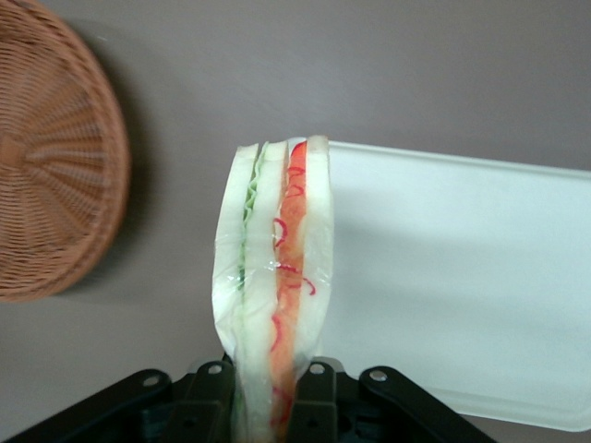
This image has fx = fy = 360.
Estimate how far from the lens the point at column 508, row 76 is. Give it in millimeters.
Somewhere near 327 mm.
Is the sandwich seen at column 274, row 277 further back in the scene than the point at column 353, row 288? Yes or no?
no
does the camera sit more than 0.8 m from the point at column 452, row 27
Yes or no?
no
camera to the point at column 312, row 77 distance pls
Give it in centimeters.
About 34.2 cm from the camera.
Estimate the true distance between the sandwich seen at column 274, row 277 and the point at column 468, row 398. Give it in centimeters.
35.4 cm or so.
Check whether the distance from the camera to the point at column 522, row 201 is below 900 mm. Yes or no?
yes
